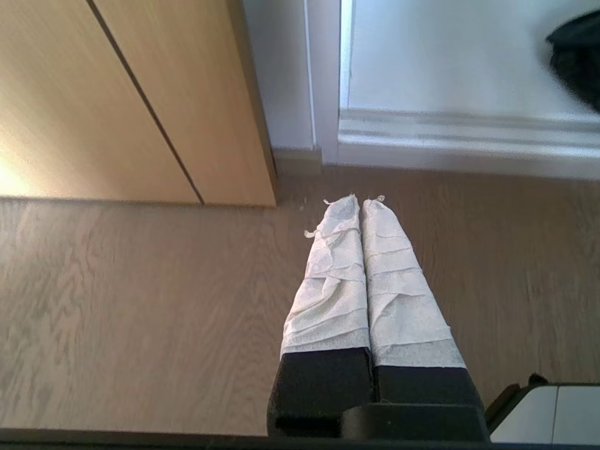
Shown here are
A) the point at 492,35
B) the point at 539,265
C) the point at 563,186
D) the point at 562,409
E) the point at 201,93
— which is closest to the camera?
the point at 562,409

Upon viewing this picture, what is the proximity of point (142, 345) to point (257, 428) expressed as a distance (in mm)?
261

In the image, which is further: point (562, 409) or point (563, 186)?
point (563, 186)

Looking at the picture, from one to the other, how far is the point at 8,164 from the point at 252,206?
0.458 m

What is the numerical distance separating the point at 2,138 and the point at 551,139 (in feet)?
3.361

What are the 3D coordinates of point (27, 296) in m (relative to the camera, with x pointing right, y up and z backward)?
(-0.529, -0.140, -0.808)

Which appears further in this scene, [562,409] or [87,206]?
[87,206]

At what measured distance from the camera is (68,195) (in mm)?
872

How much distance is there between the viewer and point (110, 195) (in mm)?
858

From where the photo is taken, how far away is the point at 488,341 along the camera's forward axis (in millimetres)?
704

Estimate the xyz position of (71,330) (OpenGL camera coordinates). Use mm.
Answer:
(-425, -197, -771)

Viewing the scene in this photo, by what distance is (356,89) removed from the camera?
2.966 feet

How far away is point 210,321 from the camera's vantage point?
2.485 ft

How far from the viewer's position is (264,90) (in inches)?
27.99

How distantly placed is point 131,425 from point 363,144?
67.1 cm

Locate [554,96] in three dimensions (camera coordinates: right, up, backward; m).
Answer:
(0.554, 0.280, -0.858)

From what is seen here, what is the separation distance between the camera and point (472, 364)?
0.687 metres

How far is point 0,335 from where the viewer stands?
0.777 metres

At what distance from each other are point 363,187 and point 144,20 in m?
0.529

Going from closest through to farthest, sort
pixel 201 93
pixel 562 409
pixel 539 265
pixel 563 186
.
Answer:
1. pixel 562 409
2. pixel 201 93
3. pixel 539 265
4. pixel 563 186

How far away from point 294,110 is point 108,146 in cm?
32.8

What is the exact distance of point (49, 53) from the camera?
0.529 m

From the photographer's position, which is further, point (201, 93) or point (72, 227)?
point (72, 227)
